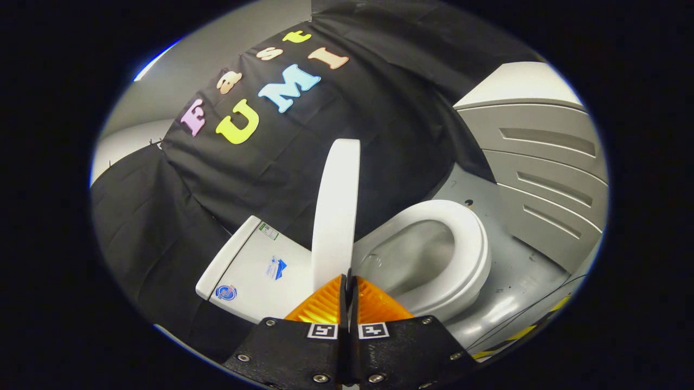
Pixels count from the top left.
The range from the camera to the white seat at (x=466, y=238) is 28 centimetres.
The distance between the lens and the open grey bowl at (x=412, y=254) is 45 centimetres.
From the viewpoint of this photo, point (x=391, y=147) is 107 centimetres away.
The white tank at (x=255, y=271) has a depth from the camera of 36 centimetres.
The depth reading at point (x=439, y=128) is 104 centimetres.
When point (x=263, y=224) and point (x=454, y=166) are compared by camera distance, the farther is point (x=454, y=166).
